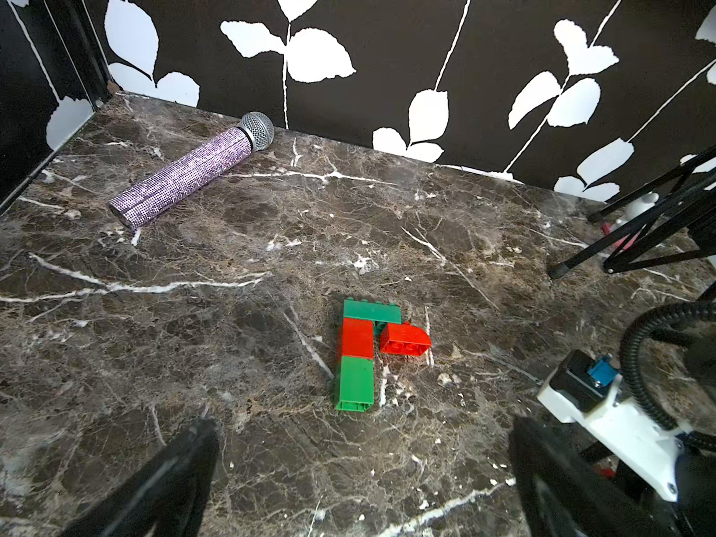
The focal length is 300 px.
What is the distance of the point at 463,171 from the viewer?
569 millimetres

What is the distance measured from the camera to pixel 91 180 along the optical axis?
1.204ft

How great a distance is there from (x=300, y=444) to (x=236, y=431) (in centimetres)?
5.6

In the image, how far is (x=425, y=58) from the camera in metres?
0.455

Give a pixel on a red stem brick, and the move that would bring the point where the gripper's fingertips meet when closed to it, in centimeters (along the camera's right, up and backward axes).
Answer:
(357, 339), offset (-0.1, -1.7, -20.4)

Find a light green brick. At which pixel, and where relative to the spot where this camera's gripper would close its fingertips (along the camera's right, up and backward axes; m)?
[355,382], offset (-0.003, -0.049, -0.181)

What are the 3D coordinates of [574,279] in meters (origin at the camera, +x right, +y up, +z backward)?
(0.340, -0.016, -0.472)

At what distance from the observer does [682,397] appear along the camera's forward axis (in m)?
0.396

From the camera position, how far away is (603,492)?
0.064 m

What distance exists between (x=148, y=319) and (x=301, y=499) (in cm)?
21.0

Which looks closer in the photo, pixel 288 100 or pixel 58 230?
pixel 58 230

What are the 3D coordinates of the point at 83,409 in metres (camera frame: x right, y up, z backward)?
(-0.224, -0.107, -0.248)

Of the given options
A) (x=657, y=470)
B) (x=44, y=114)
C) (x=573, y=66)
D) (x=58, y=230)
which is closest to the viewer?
(x=657, y=470)

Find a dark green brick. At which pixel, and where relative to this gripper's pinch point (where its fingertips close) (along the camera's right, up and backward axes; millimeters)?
[370,311], offset (13, 6, -226)

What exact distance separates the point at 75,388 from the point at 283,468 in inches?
7.27

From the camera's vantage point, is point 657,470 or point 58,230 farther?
point 58,230

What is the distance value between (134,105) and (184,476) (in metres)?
0.559

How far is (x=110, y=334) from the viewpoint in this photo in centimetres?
28.2

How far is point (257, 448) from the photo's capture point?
26.1 centimetres

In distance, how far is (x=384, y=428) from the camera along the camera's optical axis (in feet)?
0.961
